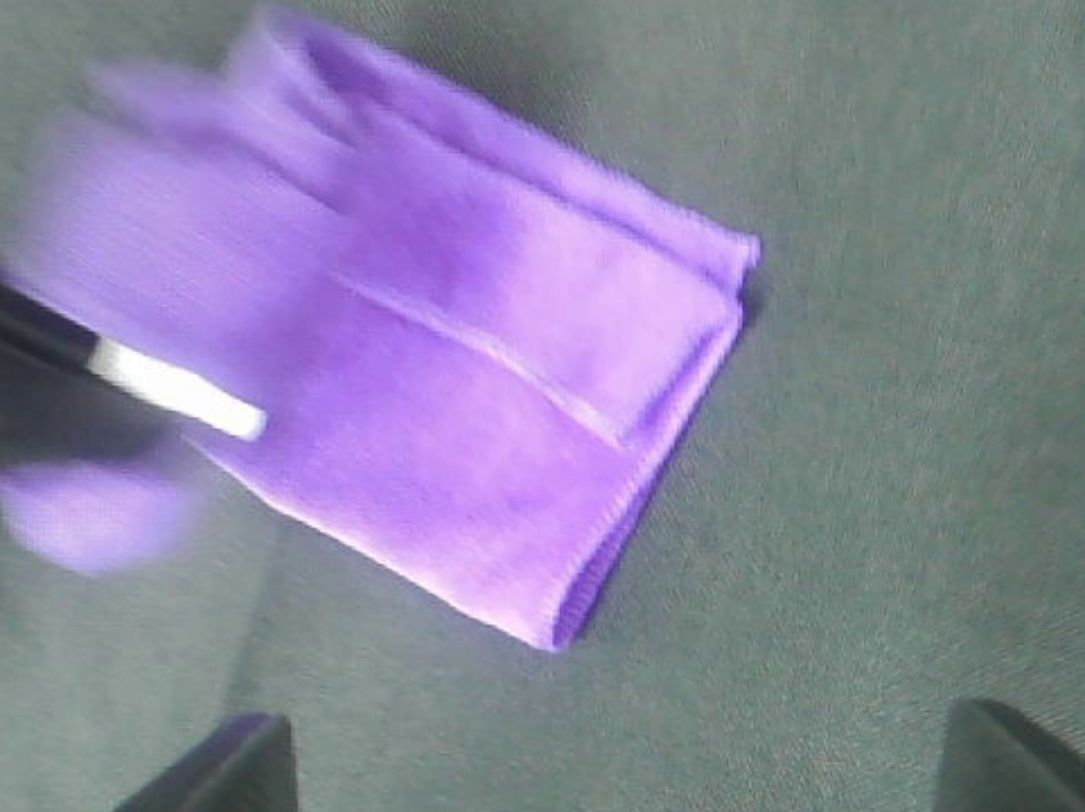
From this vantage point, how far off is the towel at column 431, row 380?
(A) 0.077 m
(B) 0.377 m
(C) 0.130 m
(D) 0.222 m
(B)
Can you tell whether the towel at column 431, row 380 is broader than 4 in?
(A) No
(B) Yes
(B)
